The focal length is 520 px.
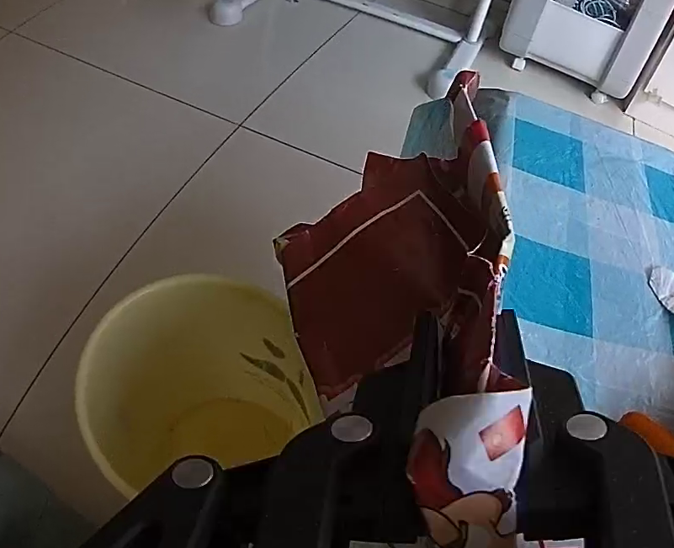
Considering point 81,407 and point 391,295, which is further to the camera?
point 81,407

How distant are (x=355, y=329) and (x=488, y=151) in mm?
56

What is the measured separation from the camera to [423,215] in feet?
0.446

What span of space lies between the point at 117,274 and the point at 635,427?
709 mm

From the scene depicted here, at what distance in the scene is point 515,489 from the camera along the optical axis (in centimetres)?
6.9

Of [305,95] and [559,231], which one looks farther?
[305,95]

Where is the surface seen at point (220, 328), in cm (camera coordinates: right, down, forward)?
(-11.7, 5.5, 50.5)

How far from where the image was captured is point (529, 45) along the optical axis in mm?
1095

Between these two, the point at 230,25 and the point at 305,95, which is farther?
the point at 230,25

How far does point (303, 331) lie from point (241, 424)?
0.474 m

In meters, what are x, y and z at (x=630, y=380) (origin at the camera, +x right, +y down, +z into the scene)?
(0.150, 0.061, 0.238)

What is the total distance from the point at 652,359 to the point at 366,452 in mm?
238

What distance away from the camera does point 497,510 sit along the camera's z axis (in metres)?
0.067

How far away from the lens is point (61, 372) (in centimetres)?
63.5

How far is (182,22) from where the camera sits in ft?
3.715

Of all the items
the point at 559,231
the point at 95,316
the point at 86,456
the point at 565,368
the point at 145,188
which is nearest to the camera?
the point at 565,368

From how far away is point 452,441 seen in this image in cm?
6.9

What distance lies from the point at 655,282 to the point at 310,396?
0.322 m

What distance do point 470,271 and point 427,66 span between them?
45.24 inches

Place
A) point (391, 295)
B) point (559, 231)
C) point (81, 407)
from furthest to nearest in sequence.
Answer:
point (81, 407)
point (559, 231)
point (391, 295)

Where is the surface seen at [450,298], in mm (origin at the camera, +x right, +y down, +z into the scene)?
(27, 6, 123)

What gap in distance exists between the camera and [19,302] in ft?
2.240

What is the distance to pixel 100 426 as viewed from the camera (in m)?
0.391
